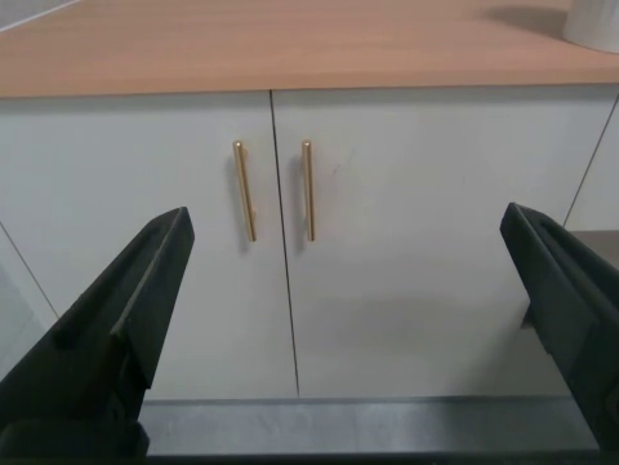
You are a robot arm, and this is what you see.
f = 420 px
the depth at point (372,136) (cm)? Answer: Close to 47.0 cm.
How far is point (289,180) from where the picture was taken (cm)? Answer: It's roughly 50.7 cm from the lens.
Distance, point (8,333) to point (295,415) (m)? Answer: 0.577 m
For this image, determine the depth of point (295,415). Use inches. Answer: Roughly 36.7 in from the viewpoint.
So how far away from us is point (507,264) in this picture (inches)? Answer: About 23.6 in.
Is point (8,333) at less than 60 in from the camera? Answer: Yes.
